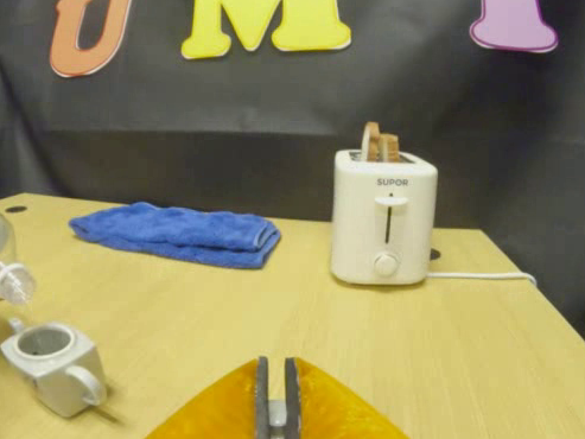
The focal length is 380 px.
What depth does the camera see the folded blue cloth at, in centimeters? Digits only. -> 56.2
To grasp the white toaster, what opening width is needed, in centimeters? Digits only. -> 12.0
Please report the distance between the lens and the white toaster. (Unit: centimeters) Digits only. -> 41.2
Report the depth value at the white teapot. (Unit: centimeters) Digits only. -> 18.0
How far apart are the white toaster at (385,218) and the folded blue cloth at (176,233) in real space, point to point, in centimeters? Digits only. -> 32.0
